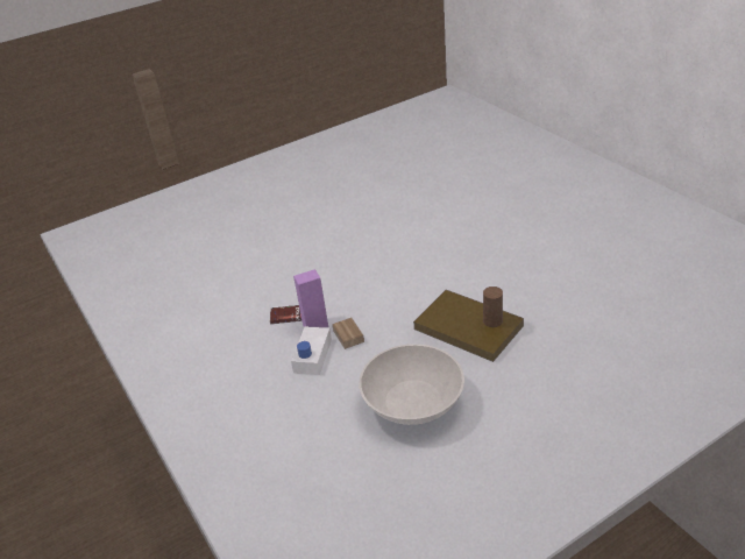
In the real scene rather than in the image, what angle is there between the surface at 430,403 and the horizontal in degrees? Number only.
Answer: 1
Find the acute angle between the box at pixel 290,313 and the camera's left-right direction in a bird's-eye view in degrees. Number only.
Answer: 3
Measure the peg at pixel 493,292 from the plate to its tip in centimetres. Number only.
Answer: 5
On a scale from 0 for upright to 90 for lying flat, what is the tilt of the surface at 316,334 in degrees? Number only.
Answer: 90
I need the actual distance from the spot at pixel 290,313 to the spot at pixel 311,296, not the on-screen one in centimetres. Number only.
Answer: 8
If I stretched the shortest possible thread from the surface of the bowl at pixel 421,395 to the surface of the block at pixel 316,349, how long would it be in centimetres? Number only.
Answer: 7
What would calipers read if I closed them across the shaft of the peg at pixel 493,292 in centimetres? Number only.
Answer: 3
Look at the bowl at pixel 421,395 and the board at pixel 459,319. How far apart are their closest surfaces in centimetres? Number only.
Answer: 5
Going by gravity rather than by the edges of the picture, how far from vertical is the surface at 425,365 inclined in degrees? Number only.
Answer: 40
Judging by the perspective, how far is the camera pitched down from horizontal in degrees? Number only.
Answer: 37
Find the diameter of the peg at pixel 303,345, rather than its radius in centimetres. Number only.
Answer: 2
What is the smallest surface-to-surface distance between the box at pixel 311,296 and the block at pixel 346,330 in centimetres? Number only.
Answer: 1
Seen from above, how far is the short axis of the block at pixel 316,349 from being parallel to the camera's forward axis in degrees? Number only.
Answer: 79
